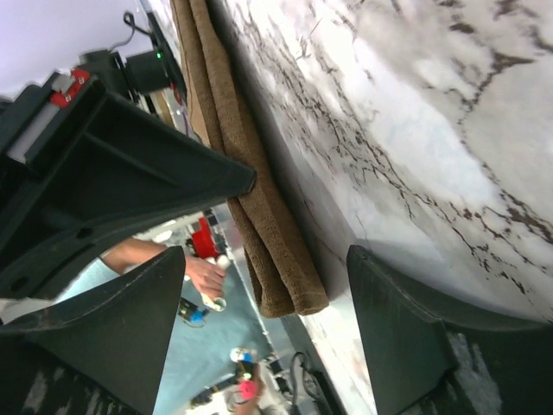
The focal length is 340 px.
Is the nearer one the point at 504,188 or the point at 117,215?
the point at 504,188

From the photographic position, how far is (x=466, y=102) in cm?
6.9

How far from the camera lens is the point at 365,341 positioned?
0.125m

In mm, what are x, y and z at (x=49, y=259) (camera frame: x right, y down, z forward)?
(-100, 22, 146)

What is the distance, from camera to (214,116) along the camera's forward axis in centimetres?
18.8

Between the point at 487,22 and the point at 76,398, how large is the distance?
0.109 metres

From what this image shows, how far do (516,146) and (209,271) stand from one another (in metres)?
1.004

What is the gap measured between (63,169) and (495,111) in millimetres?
161

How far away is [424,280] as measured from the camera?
4.30 inches

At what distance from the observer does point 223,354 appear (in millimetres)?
1038

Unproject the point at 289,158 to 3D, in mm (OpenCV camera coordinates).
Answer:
(6, -28, 187)

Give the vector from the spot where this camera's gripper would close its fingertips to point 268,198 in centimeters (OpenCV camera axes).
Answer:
(0.1, -2.5, 2.5)

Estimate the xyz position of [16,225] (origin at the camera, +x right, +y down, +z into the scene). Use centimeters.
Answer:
(-10.7, 0.6, 13.7)

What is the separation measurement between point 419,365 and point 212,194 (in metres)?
0.119

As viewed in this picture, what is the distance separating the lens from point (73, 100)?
14.7cm

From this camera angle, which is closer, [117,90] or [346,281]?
[346,281]

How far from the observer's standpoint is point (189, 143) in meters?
0.170

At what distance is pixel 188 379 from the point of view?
98.3 cm

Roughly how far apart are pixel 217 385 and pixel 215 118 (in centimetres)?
102.0

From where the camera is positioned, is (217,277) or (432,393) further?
(217,277)

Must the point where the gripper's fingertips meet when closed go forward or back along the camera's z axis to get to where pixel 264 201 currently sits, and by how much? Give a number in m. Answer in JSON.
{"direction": "forward", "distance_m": 0.022}

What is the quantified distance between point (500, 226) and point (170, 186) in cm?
13.7

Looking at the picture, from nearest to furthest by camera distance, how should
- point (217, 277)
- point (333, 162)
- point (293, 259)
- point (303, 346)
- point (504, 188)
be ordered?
point (504, 188) < point (333, 162) < point (293, 259) < point (303, 346) < point (217, 277)

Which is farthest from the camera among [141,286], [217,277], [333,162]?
[217,277]

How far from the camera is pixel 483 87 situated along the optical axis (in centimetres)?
6.5

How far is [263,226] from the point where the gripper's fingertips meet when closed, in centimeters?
2.0

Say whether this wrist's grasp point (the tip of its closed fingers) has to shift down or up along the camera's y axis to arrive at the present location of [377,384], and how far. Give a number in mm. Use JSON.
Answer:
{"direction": "down", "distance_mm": 37}
